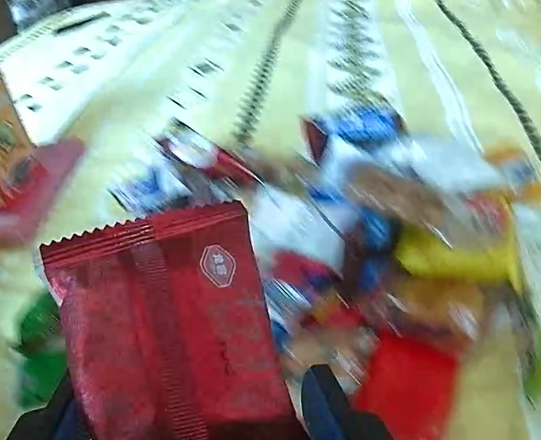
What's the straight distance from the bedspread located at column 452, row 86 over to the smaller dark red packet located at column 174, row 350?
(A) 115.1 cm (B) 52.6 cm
(B)
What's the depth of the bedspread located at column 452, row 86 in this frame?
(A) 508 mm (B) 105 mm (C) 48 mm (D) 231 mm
(A)
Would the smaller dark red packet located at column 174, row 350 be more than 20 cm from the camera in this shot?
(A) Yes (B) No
(B)
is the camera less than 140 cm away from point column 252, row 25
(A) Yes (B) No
(A)
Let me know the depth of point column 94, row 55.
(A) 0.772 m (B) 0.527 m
(A)
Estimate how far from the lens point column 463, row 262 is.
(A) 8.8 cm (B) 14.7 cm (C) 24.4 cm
(C)
